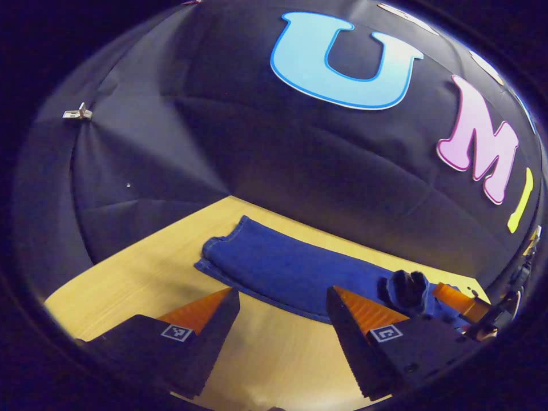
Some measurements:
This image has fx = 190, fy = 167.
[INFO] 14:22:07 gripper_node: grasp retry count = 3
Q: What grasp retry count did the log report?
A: The log reported a grasp retry count of 3.
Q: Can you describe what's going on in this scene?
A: A two-jawed gripper with orange inner surfaces reaches over a pale wooden table where a piece of dark blue fabric is lying. Behind the table hangs a dark cloth backdrop decorated with large colourful letters, including a U and an M.
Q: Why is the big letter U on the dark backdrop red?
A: The letter U is actually light blue, not red.
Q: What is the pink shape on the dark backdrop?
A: It is a large decorative letter M.
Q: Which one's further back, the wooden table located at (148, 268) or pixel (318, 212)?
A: pixel (318, 212)
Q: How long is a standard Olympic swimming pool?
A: 50 metres
